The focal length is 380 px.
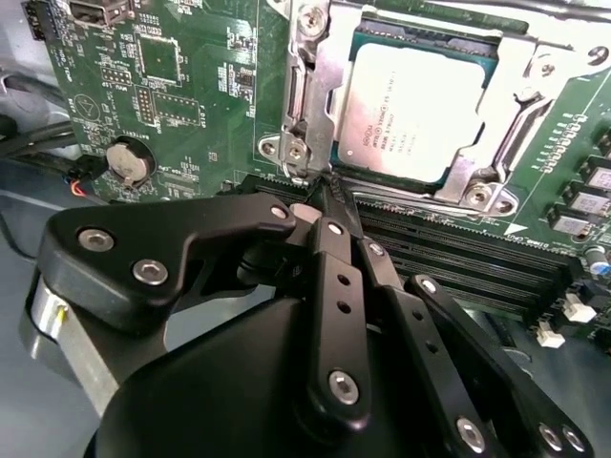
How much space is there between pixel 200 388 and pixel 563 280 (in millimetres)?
148

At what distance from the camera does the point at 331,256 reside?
0.10 m

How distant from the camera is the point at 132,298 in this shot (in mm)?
67

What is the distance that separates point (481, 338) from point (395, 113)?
0.244 feet

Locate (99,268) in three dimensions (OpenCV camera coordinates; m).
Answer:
(-0.037, 0.008, 0.068)

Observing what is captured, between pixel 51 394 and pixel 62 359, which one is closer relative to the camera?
pixel 62 359

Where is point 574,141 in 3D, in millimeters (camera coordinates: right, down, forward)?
(89, -28, 124)

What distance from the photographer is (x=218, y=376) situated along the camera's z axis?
0.211 feet

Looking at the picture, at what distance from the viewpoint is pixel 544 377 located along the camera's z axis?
167 mm

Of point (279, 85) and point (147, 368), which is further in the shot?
point (279, 85)

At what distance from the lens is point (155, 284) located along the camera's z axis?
0.07m

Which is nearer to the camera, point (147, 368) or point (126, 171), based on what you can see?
point (147, 368)

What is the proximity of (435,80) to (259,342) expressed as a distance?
0.09 metres

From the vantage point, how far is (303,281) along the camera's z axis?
0.347ft

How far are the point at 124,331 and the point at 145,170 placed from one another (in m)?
0.12

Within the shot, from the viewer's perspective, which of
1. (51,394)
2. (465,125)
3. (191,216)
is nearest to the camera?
(191,216)

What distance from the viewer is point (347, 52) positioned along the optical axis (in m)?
0.12

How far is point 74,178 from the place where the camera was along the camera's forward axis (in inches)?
6.81

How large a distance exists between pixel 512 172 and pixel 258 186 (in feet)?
0.32

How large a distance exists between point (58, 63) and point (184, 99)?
57 mm

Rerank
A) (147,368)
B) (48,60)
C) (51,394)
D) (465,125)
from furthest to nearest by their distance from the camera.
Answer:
(48,60) > (51,394) > (465,125) > (147,368)

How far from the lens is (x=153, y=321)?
0.07 metres

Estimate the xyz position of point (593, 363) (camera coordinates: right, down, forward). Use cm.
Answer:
(13.4, 6.3, 17.3)
